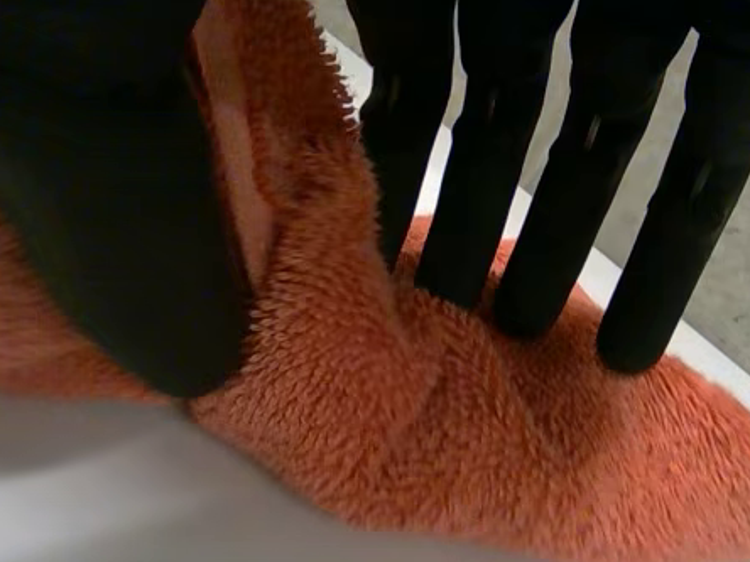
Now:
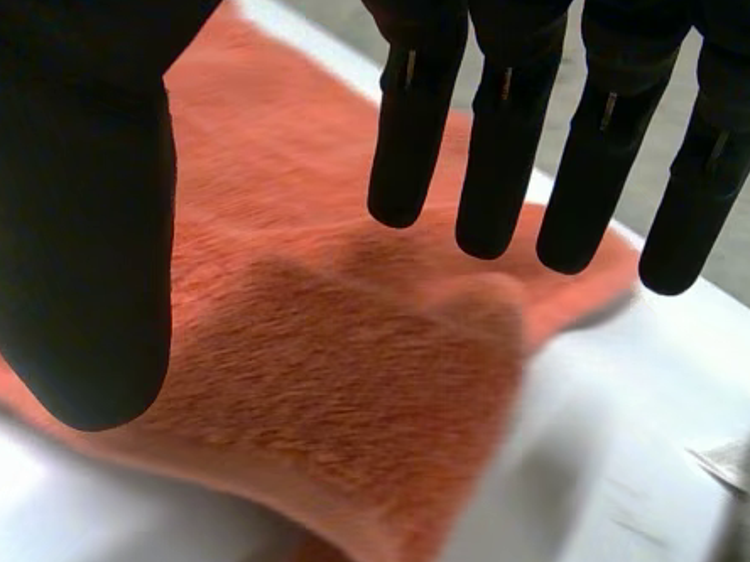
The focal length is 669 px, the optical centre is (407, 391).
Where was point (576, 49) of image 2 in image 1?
out of view
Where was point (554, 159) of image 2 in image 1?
out of view
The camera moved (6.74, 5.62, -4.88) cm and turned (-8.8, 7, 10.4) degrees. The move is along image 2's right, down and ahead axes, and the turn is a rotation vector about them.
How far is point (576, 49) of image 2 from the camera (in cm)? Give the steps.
Same point in image 1: out of view, so can't triangulate
Depth ≈ 51.0 cm
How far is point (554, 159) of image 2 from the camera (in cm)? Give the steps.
Same point in image 1: out of view, so can't triangulate
Depth ≈ 54.6 cm
